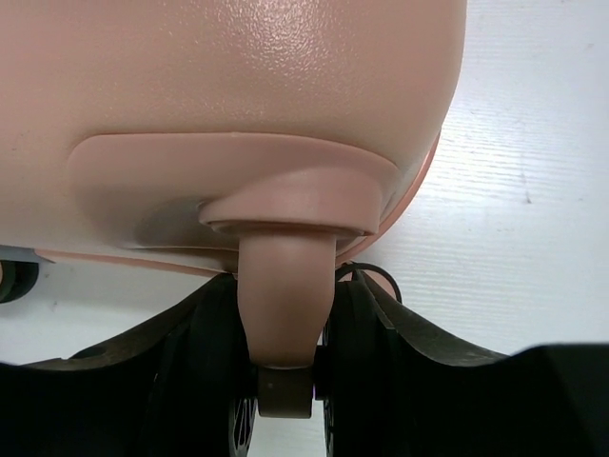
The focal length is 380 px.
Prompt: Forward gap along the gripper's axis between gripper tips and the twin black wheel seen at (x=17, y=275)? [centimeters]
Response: About 8.1 cm.

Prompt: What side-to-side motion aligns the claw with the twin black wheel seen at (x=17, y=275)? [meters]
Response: Roughly 0.222 m left.

